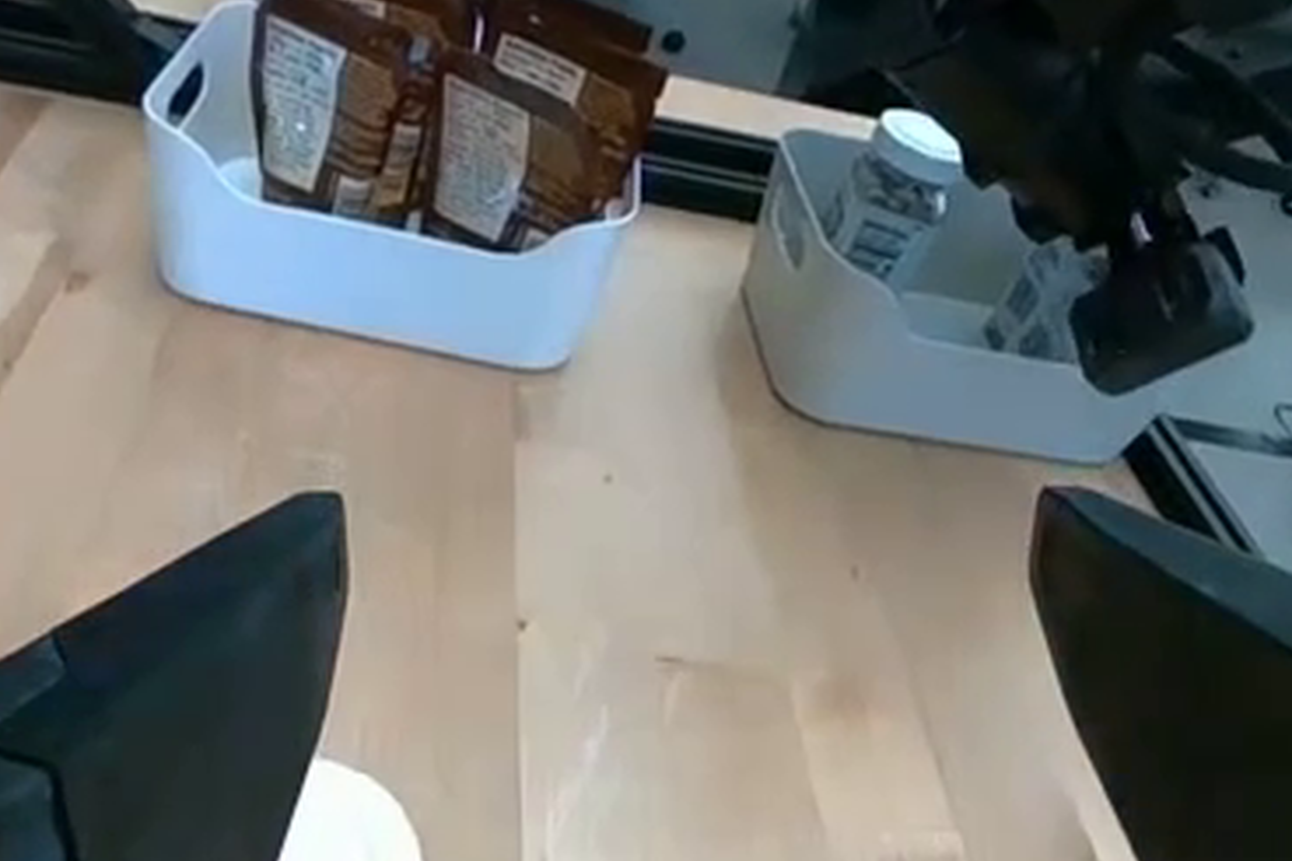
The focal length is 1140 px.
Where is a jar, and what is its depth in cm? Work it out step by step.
Location: (887, 211)
Edges: (853, 166), (941, 223)
Size in the image = sqrt((941 - 853)^2 + (223 - 166)^2) = 105 px
True size ≈ 4.7 cm
Depth = focal length * true size / size in the image = 1140 * 4.7 / 105 = 51.0 cm
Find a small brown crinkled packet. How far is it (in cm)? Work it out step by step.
Location: (512, 152)
Edges: (428, 144), (595, 164)
Size in the image = sqrt((595 - 428)^2 + (164 - 144)^2) = 168 px
True size ≈ 7.0 cm
Depth = focal length * true size / size in the image = 1140 * 7.0 / 168 = 47.5 cm
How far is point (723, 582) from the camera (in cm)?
41.4
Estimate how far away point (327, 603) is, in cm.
10.0
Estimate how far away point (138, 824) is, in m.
0.07
